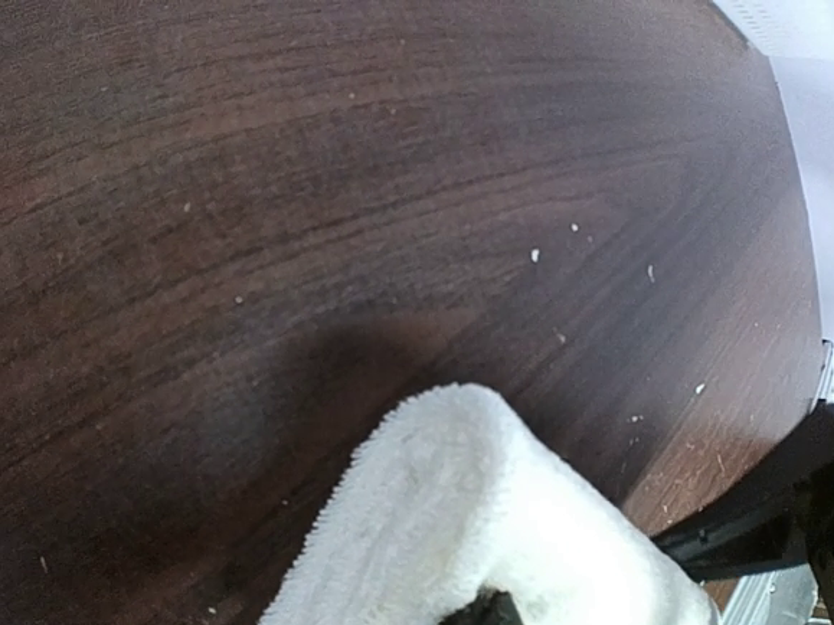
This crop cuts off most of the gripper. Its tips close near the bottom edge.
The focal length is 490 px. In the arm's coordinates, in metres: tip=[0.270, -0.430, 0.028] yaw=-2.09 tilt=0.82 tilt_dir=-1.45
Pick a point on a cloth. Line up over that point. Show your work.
Cloth: pixel (460, 547)
Where the gripper would land: (420, 580)
Gap right in the picture ~ -0.013 m, after correcting for the viewing angle (in raw pixels, the point is right of the landing spot)
Gap up in the picture ~ 0.021 m
Picture right, in the arm's axes = (cos(yaw), sin(yaw)) = (cos(-2.09), sin(-2.09)) = (-0.496, -0.868)
Picture up, in the arm's axes = (-sin(yaw), cos(yaw)) = (0.868, -0.496)
Move = gap right * picture right + gap up * picture up = -0.013 * (-0.496, -0.868) + 0.021 * (0.868, -0.496) = (0.025, 0.001) m
New position = tip + move = (0.270, -0.430) + (0.025, 0.001) = (0.295, -0.429) m
Length of the move = sqrt(0.025**2 + 0.001**2) = 0.025 m
Already lined up (within 0.02 m)? 0.025 >= 0.02, so no
